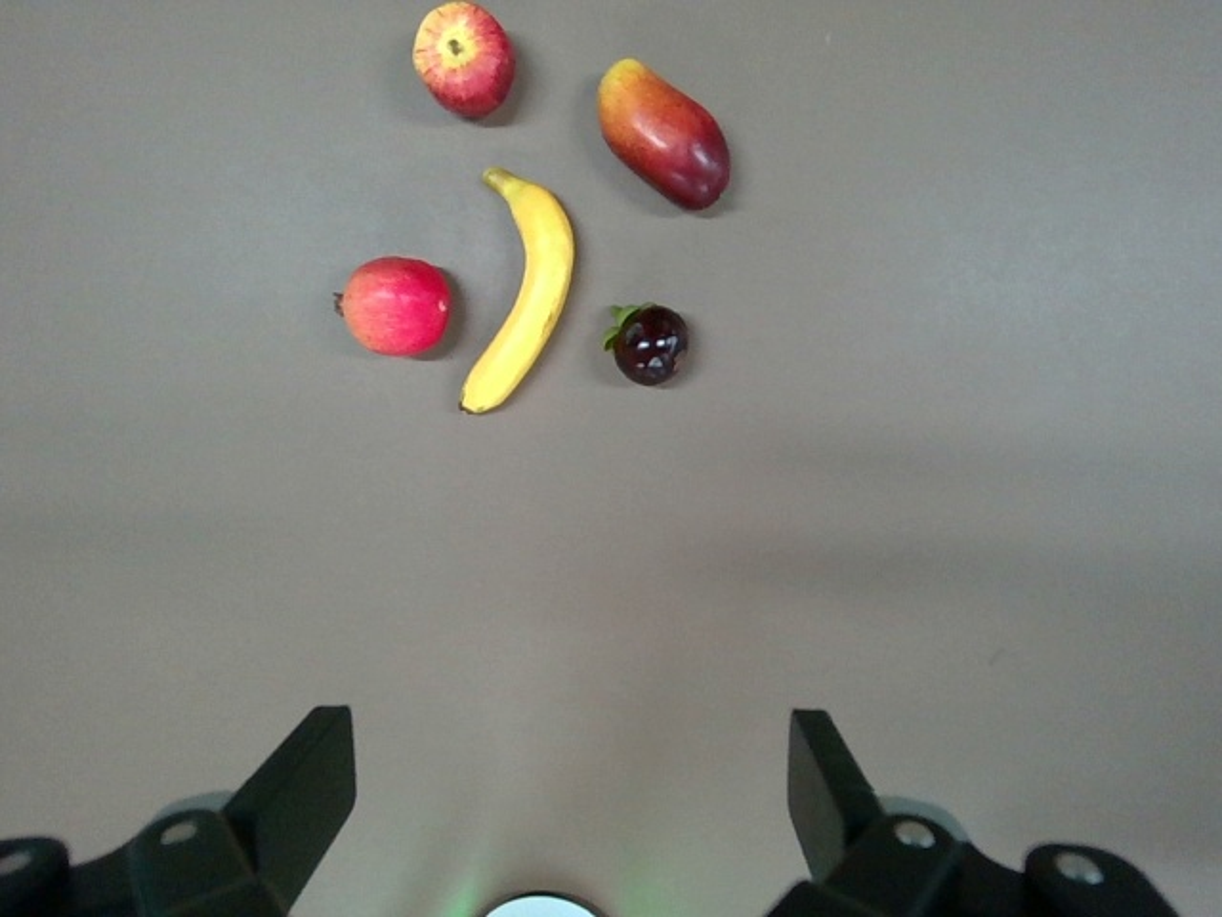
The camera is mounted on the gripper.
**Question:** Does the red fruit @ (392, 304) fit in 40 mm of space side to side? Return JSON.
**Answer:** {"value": false}

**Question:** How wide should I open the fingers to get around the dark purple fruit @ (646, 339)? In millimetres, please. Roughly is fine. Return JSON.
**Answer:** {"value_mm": 60}

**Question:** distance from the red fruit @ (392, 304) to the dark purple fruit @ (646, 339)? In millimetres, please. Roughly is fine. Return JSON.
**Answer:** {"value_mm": 188}

